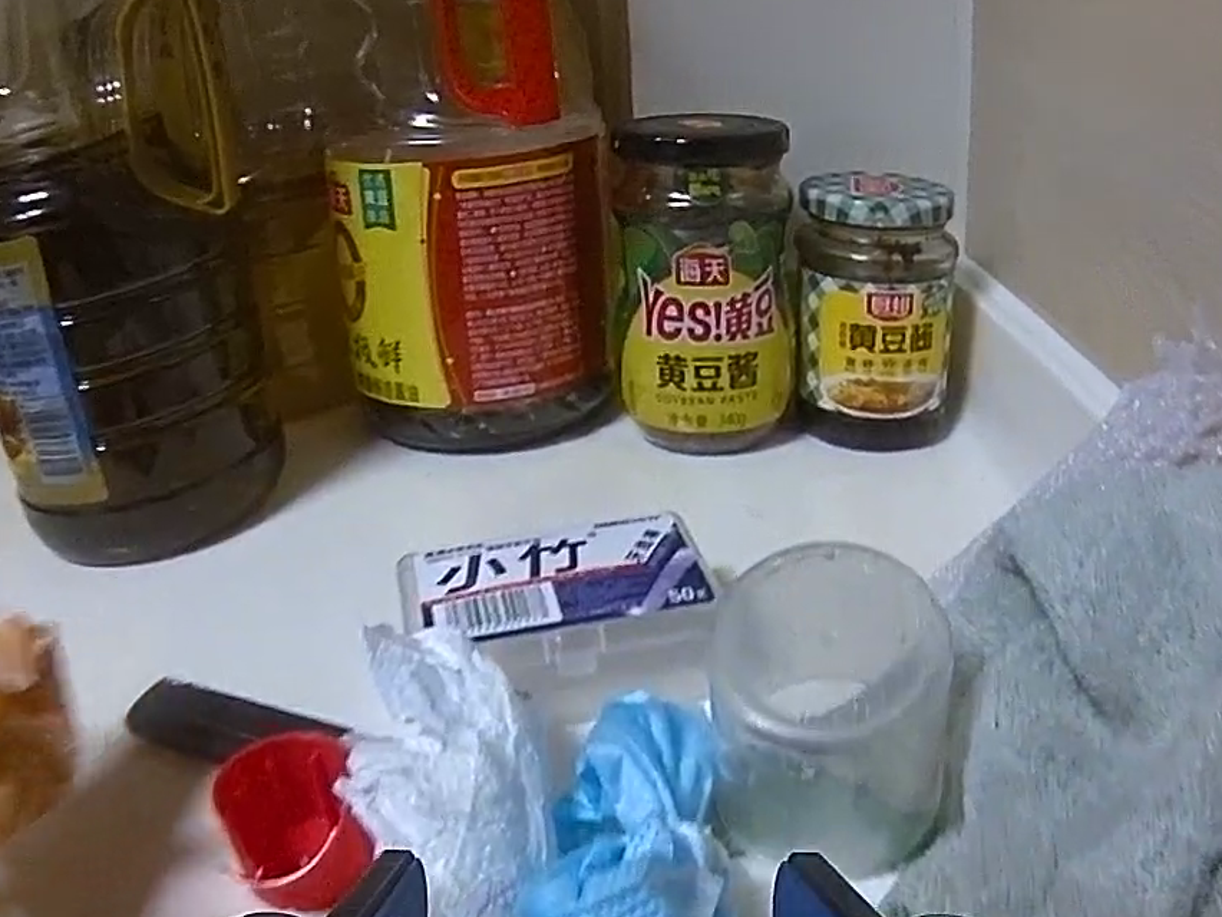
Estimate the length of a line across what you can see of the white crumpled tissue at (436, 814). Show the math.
Actual size ≈ 3.7 cm
Edges: (373, 837), (546, 776)
Size in the image = √((546 - 373)² + (837 - 776)²) = 183 px
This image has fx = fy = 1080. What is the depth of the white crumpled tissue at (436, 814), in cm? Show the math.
Distance from the camera = focal length × actual size / size in the image = 1080 × 3.7 / 183 = 21.8 cm
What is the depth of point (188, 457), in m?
0.358
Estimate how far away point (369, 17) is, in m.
0.339
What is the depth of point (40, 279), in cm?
30.4
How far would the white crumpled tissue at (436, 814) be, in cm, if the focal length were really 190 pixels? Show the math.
Distance from the camera = focal length × actual size / size in the image = 190 × 3.7 / 183 = 3.8 cm
